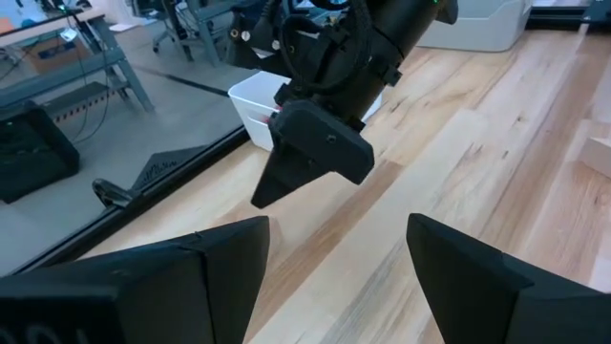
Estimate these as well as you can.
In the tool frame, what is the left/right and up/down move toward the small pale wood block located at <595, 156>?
27.1 centimetres to the right and 3.0 centimetres down.
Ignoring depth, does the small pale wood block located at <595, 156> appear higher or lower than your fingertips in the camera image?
Higher.
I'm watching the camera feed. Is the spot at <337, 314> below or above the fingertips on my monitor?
Below.
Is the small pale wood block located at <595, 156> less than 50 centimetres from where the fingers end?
Yes.
